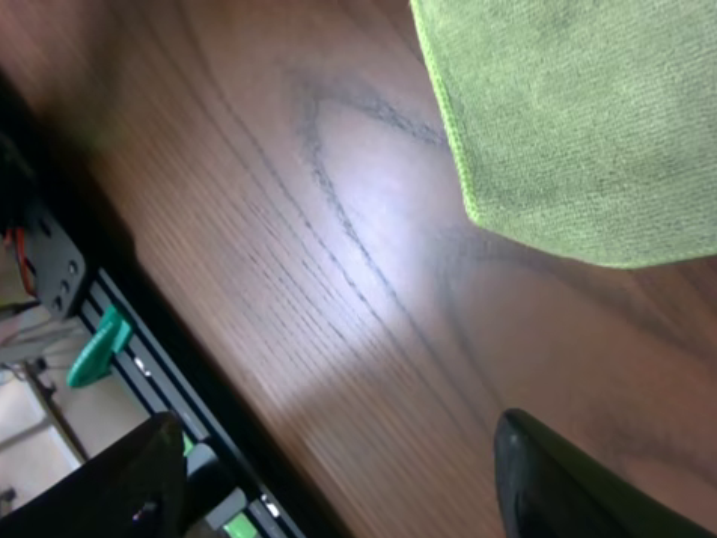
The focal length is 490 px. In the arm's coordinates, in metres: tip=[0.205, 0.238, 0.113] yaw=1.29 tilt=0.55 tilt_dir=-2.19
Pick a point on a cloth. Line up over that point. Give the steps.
Cloth: pixel (630, 106)
Where the gripper would land: (489, 287)
Error right in the image ≈ 0.041 m
Error up in the image ≈ 0.070 m
Image right, in the arm's axes = (cos(yaw), sin(yaw)) = (cos(1.29), sin(1.29)) = (0.277, 0.961)
Image up, in the arm's axes = (-sin(yaw), cos(yaw)) = (-0.961, 0.277)
Move = error right × image right + error up × image up = 0.041 × (0.277, 0.961) + 0.070 × (-0.961, 0.277) = (-0.056, 0.059) m
New position = tip + move = (0.205, 0.238) + (-0.056, 0.059) = (0.149, 0.297) m
Distance to move = √((-0.056)² + 0.059²) = 0.081 m
Already lined up (within 0.02 m)? 0.081 ≥ 0.02, so no
